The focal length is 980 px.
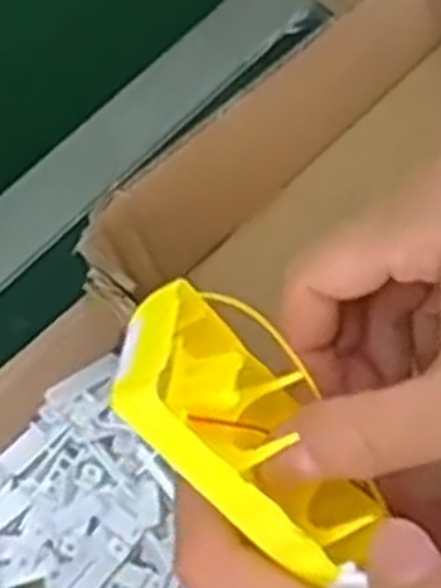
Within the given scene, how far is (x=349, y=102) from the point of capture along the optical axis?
18.16 inches

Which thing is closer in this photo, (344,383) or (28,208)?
(344,383)

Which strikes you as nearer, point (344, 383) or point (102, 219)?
point (344, 383)

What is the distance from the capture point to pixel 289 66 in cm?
43.3

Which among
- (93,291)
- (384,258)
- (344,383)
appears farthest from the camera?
(93,291)

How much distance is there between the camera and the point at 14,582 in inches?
16.48

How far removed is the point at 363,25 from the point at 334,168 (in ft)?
0.24

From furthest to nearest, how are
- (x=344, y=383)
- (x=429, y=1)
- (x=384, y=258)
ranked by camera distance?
(x=429, y=1)
(x=344, y=383)
(x=384, y=258)

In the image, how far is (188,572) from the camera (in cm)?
25.3

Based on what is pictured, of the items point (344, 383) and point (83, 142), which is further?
point (83, 142)

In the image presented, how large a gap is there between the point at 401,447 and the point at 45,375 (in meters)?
0.19

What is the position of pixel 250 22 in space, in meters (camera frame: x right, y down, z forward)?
(0.016, -0.147, 0.522)

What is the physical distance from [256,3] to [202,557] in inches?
13.66

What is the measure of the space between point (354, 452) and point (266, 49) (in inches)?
13.08

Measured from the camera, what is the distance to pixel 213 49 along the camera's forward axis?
0.52 metres

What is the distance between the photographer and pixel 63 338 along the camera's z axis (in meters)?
0.40

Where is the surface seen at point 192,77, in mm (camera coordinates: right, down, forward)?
(-15, -116, 522)

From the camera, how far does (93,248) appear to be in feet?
1.32

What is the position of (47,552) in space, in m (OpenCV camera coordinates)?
(-0.070, 0.105, 0.422)

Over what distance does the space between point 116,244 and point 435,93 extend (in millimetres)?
187

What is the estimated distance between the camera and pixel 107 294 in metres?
0.39

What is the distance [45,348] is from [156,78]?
0.18 meters

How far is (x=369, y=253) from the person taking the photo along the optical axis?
0.809 ft
